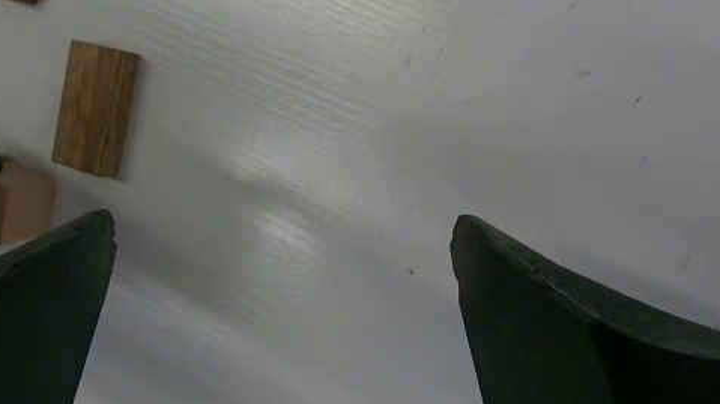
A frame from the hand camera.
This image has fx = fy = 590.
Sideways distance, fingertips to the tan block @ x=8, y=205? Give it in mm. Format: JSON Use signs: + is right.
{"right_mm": -132}

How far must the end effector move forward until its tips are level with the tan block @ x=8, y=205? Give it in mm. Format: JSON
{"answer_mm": 74}

